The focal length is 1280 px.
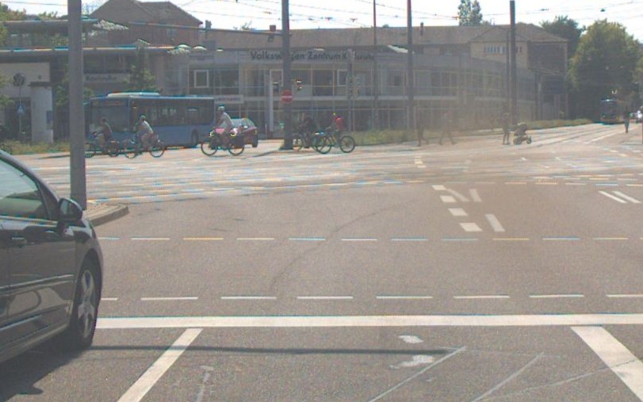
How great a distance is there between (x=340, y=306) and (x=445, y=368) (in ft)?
9.38

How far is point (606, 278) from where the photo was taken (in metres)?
12.8

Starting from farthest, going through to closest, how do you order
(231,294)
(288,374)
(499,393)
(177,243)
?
(177,243), (231,294), (288,374), (499,393)

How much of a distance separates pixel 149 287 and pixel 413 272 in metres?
2.81

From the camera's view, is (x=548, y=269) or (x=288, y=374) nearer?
(x=288, y=374)

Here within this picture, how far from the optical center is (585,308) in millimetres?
10777

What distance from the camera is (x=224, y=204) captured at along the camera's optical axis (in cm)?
2374

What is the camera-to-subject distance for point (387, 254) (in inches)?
605

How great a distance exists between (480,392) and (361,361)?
3.57 feet

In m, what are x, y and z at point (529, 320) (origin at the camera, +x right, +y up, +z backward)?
(1.64, -0.89, -10.12)

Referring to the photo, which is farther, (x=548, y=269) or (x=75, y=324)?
(x=548, y=269)

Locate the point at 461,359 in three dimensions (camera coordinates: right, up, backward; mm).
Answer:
(892, -962, -8246)

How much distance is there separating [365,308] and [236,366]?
2669 mm

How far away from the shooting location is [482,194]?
25910mm

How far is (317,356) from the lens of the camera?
28.0 ft

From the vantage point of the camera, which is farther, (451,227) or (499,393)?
(451,227)

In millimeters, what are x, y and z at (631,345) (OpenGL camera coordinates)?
(2158, -955, -8982)

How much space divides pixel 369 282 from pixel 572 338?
10.9ft

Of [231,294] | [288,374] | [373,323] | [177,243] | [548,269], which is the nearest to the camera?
[288,374]

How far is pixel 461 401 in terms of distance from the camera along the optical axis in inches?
275

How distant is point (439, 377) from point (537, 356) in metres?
0.95

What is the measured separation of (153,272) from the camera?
43.2ft

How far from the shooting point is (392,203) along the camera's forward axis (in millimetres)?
23981
